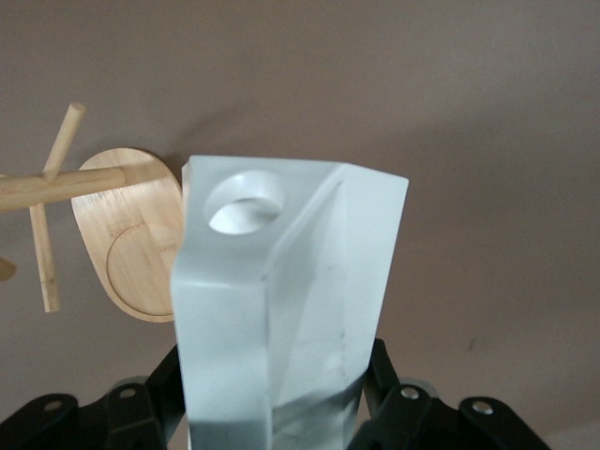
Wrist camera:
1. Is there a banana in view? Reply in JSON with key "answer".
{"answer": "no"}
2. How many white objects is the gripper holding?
The gripper is holding one white object.
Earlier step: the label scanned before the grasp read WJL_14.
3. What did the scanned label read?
WJL_14
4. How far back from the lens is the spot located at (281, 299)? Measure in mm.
94
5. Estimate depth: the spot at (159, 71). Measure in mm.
404
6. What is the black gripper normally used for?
Grasping and holding objects
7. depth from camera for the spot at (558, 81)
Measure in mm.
414
